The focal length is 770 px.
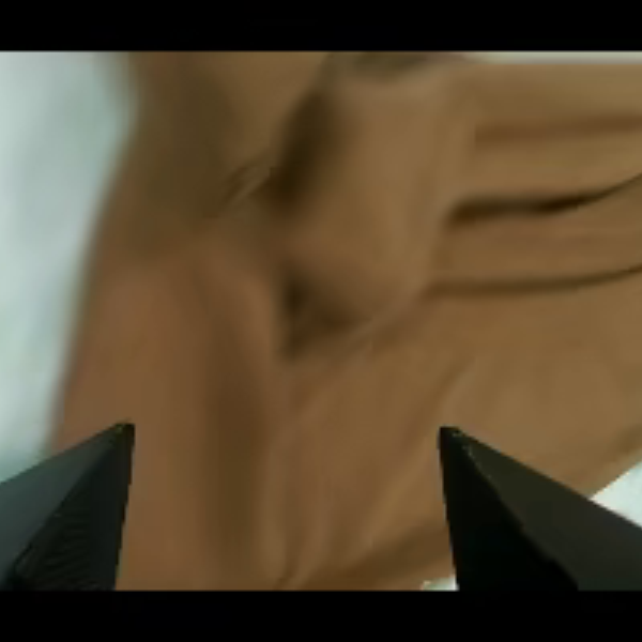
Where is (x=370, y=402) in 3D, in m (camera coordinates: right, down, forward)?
(0.024, 0.040, 0.377)

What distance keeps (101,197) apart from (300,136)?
0.295 ft

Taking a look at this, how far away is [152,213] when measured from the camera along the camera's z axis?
1.007 feet

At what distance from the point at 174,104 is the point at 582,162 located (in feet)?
0.771

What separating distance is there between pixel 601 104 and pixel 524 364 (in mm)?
148

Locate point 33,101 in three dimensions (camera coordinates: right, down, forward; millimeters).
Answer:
(-106, -82, 283)

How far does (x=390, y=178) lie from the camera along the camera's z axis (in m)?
0.358

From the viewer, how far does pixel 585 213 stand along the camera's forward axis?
43.9 cm

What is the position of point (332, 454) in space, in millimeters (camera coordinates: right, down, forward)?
(5, 64, 370)

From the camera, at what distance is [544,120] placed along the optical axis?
0.409 metres

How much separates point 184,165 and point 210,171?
0.011 m

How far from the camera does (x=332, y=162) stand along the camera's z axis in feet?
1.121

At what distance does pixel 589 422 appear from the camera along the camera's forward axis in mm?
469

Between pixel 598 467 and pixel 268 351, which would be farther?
pixel 598 467

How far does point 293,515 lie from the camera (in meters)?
0.364

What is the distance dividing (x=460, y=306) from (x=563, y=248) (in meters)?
0.078

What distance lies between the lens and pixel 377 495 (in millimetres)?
388

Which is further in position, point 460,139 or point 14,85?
point 460,139

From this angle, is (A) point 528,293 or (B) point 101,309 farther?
(A) point 528,293

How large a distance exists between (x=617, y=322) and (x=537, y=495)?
40.0 cm

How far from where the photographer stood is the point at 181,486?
329mm
